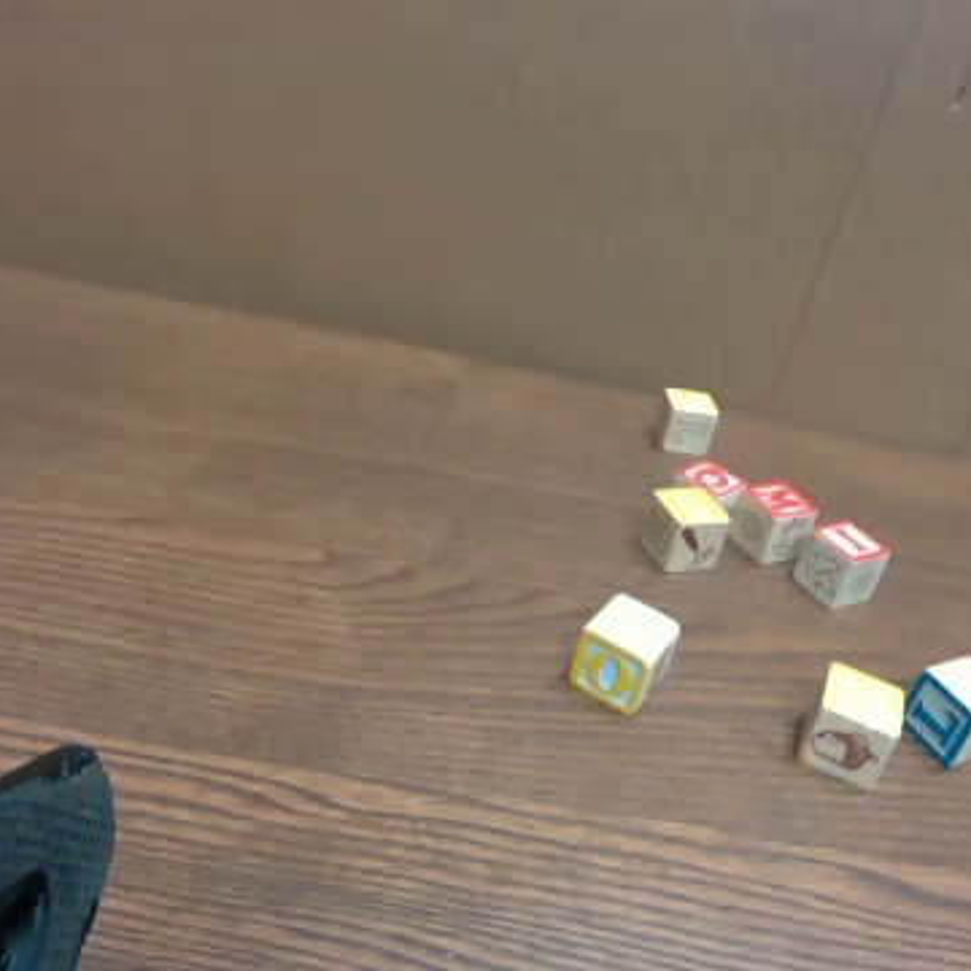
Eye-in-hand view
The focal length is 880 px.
Operator: How wide is the pale cream wooden cube at pixel (853, 729), so I know how far to open the claw in centimeters?
Robot: 3.0
Operator: Work out how far the blue-lettered cream block at pixel (966, 705) is from the pale cream wooden cube at pixel (853, 729). Measure in centimeters.
Robot: 5.4
